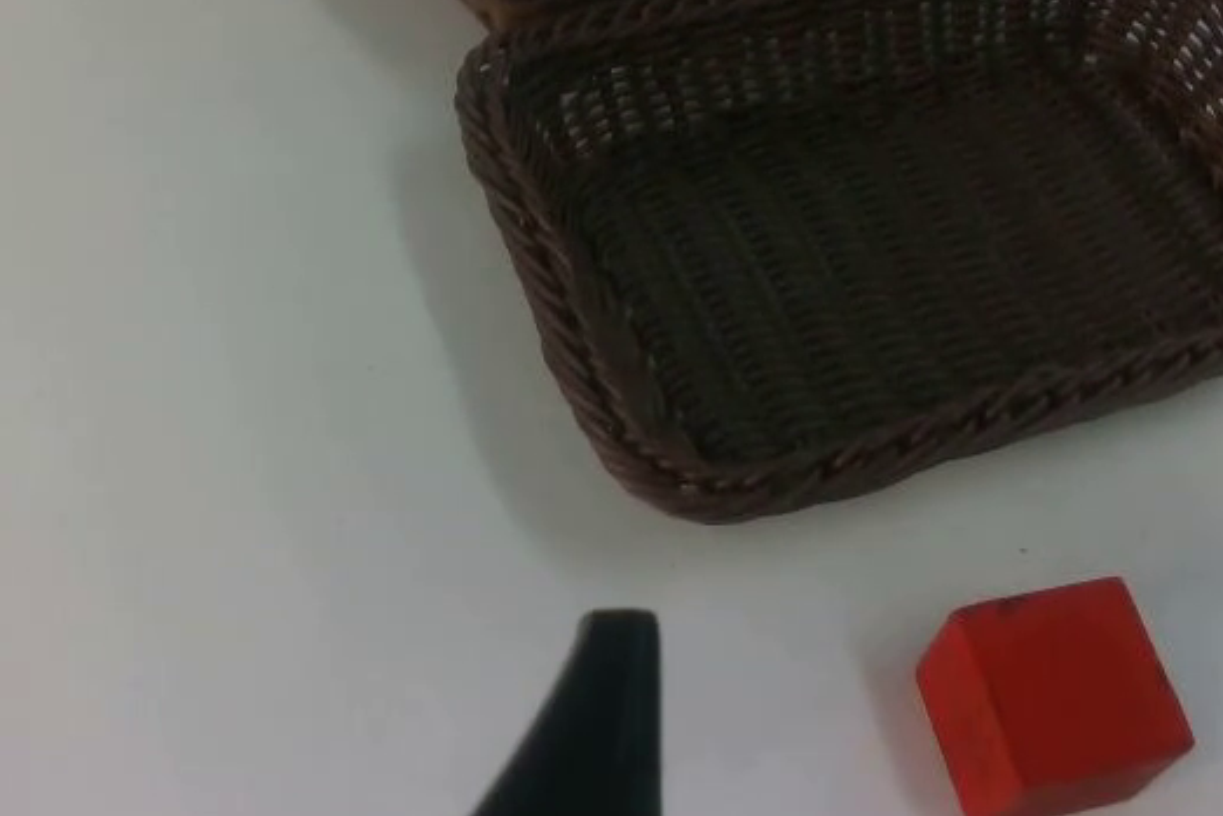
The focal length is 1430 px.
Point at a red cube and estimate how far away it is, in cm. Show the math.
Location: (1048, 697)
Endpoints: (940, 740), (1159, 663)
Size in the image = sqrt((1159 - 940)^2 + (740 - 663)^2) = 232 px
Actual size: about 6.3 cm
Depth = focal length * actual size / size in the image = 1430 * 6.3 / 232 = 38.8 cm
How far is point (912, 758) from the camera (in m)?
0.412
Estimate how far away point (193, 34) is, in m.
0.553
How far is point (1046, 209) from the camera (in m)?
0.514
